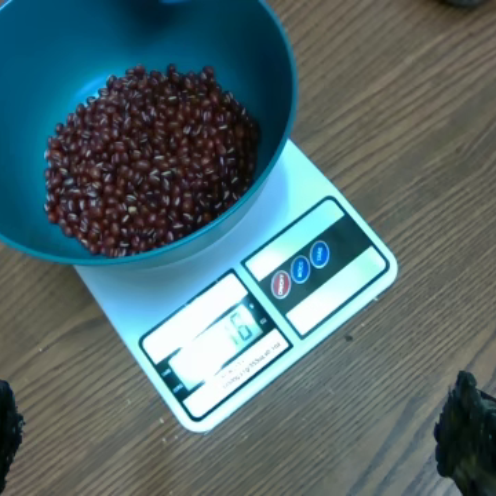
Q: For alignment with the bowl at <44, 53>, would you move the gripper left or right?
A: left
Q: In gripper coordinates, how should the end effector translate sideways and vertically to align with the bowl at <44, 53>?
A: left: 10.8 centimeters / up: 6.1 centimeters
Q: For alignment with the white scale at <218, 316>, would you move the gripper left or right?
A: left
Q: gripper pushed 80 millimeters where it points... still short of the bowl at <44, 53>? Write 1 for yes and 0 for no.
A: 1
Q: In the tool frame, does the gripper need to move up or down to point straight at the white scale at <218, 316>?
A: down
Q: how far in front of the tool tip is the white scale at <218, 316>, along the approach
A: about 14.1 centimeters
